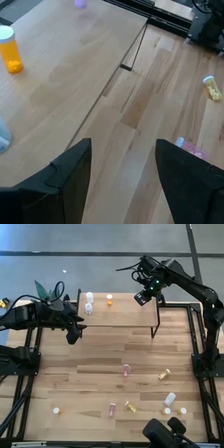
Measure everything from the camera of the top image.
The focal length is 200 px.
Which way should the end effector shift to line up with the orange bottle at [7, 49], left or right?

left

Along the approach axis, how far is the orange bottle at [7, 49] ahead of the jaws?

around 168 mm

